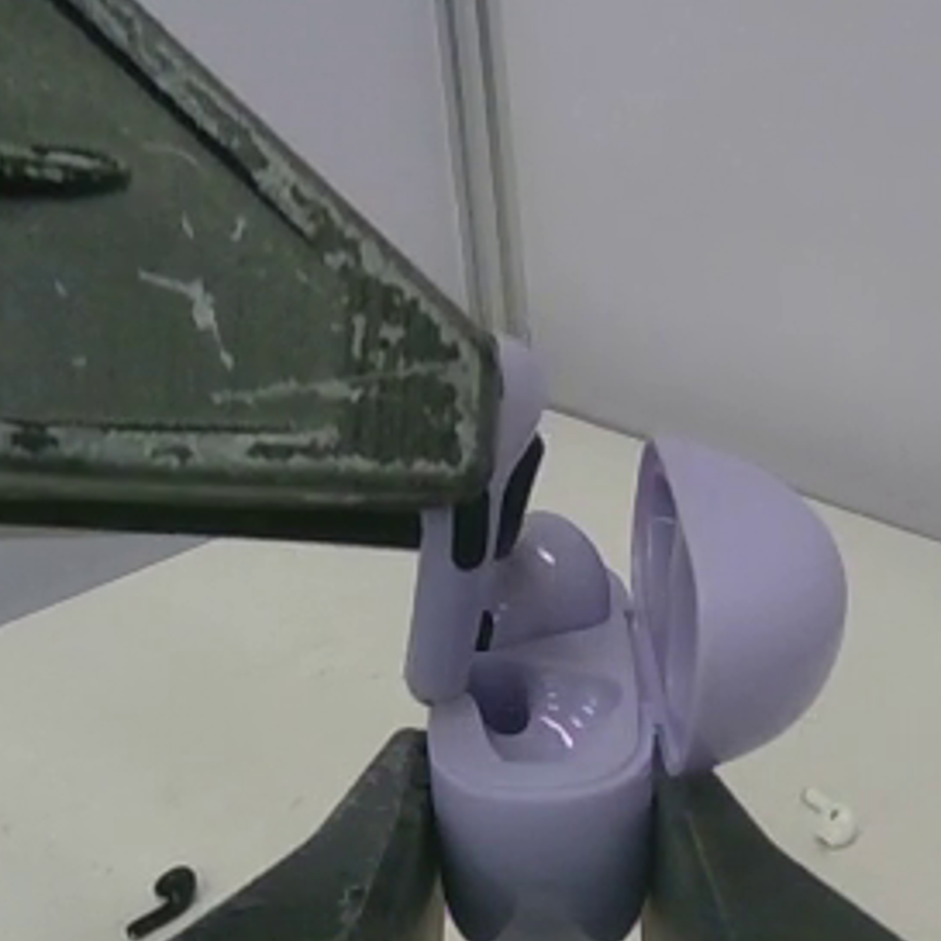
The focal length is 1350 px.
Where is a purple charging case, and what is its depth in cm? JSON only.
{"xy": [567, 680], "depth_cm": 12.7}
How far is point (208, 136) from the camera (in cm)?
9.9
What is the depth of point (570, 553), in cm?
13.6
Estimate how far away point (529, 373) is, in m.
0.109
